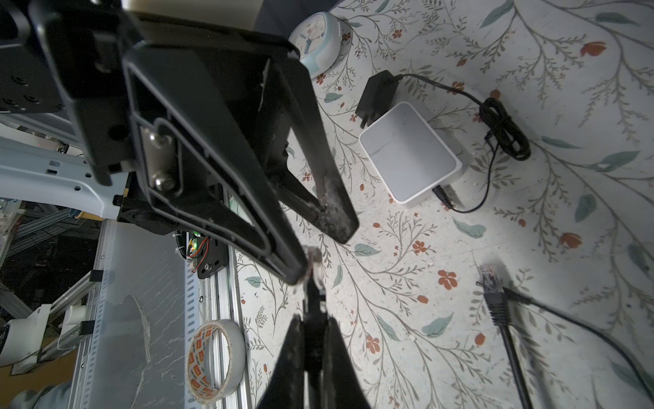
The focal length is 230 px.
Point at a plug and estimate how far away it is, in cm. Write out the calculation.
Position in the image: (380, 90)
Endpoints: (362, 94), (390, 105)
Span in the image = √((390 - 362)² + (105 - 94)²) = 30 px
Real span ≈ 3.8 cm
Depth = focal length × real span / span in the image = 230 × 3.8 / 30 = 29.1 cm
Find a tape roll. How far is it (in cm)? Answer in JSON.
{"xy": [205, 392], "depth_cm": 30.8}
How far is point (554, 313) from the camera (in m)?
0.17
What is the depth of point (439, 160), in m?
0.23
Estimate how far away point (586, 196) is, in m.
0.18
